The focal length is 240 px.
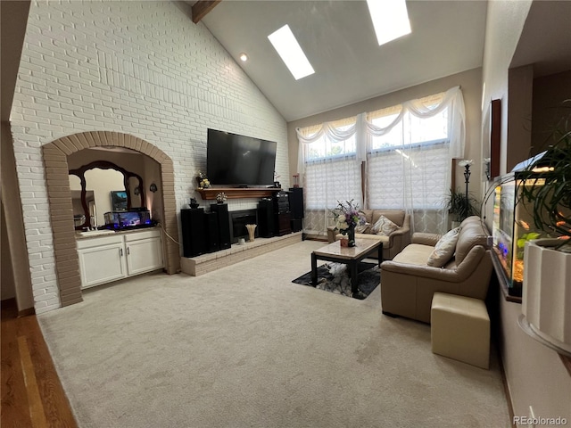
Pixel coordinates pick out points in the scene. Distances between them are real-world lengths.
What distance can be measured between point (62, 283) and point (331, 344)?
130 inches

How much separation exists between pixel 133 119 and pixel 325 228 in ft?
14.9

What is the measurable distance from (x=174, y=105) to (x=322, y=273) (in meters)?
3.75

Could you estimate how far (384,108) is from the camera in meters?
4.98

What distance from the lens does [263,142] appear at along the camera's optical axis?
213 inches

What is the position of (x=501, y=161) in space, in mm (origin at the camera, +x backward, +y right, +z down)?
(-1921, 1747, -421)

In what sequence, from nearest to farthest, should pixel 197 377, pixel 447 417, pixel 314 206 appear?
pixel 447 417 → pixel 197 377 → pixel 314 206

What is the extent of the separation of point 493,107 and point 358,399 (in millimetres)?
2495

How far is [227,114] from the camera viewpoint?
4957 millimetres

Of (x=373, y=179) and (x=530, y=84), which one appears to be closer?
(x=530, y=84)

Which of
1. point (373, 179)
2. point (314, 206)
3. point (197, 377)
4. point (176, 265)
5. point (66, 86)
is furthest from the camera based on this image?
point (314, 206)

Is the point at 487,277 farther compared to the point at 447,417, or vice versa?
the point at 487,277

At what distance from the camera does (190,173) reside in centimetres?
434

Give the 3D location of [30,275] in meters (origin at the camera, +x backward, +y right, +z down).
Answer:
(-2.78, -2.98, 0.71)

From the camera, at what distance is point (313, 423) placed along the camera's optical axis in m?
1.35

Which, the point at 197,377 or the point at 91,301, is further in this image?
the point at 91,301

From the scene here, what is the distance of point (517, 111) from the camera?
163 cm

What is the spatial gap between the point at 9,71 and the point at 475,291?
12.7 feet

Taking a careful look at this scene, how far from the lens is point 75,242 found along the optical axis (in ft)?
10.1

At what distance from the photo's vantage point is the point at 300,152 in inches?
246

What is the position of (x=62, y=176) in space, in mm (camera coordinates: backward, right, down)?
(-2961, -2770, -472)

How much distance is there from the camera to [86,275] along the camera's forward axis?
3.27 meters

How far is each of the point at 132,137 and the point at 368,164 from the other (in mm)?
4448
